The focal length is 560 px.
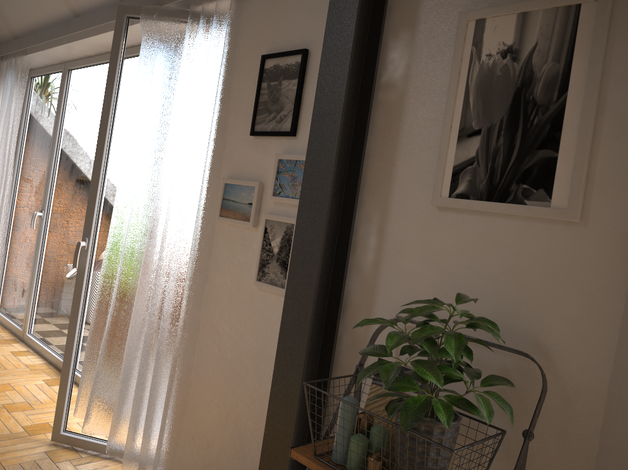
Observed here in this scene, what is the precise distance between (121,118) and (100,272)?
783 mm

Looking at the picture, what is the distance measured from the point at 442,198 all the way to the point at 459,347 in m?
0.54

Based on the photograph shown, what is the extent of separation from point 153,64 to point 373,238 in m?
1.57

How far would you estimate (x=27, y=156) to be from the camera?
4875 millimetres

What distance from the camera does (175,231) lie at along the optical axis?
2.56m

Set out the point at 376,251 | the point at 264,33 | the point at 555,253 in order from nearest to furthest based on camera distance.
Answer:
the point at 555,253
the point at 376,251
the point at 264,33

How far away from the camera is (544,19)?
1.43 metres

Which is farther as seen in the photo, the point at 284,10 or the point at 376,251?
the point at 284,10

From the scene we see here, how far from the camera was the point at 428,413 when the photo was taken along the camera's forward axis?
4.26ft

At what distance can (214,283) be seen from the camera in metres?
2.37

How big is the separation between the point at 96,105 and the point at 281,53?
7.64 feet

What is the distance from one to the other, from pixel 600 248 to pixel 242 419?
1453mm

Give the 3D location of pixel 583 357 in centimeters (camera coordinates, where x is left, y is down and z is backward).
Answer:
(-64, 29, -133)

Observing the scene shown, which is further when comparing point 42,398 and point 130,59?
point 42,398

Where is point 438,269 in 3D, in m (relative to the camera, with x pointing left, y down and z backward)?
(-0.36, 0.10, -1.62)

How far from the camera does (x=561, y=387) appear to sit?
4.46 feet

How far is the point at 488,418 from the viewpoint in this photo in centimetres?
117

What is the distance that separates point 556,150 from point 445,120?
342 millimetres

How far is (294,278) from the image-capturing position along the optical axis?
5.87 ft

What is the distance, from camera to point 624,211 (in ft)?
4.23

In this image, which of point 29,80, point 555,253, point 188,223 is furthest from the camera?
point 29,80

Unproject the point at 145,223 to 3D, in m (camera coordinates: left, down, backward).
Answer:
(0.82, -0.06, -2.69)

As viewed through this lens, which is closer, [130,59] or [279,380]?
[279,380]
